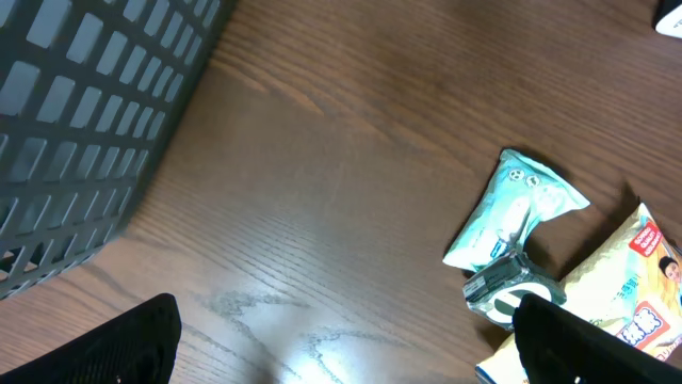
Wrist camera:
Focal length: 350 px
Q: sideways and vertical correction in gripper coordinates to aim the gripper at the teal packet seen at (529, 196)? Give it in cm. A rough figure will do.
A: right 17 / down 7
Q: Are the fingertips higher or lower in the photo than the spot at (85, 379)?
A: Higher.
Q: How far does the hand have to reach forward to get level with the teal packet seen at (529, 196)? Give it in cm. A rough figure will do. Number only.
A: 21
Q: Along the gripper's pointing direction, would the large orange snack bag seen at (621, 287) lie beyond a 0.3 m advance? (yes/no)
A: No.
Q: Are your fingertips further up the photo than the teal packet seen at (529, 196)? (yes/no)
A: No.
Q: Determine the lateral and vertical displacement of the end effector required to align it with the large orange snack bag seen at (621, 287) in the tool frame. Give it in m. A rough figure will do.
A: right 0.24 / down 0.13
